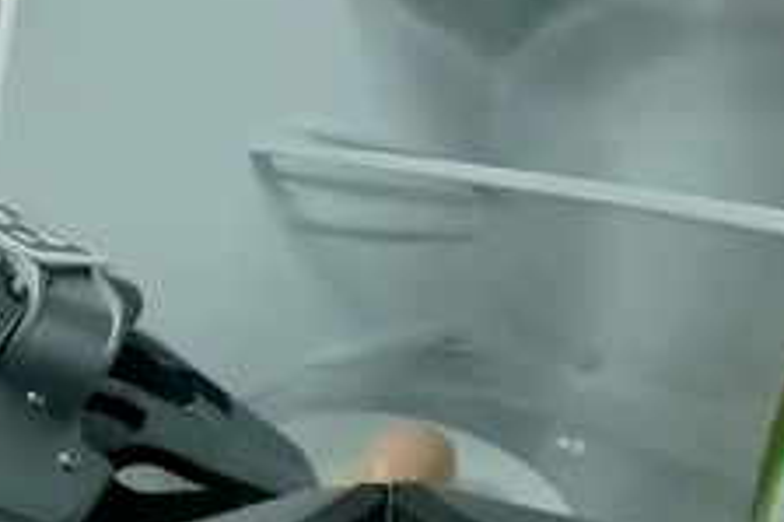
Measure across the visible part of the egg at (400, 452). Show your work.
True span ≈ 3.7 cm
Edges: (368, 450), (455, 457)
Span in pixels = √((455 − 368)² + (457 − 450)²) = 87 px
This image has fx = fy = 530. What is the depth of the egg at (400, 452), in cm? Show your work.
Depth = focal length × true span ÷ span in pixels = 530 × 3.7 ÷ 87 = 22.5 cm
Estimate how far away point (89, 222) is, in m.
0.250
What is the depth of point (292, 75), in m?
0.327
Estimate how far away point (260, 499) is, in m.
0.182
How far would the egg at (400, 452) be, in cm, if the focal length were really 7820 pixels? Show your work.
Depth = focal length × true span ÷ span in pixels = 7820 × 3.7 ÷ 87 = 332.6 cm
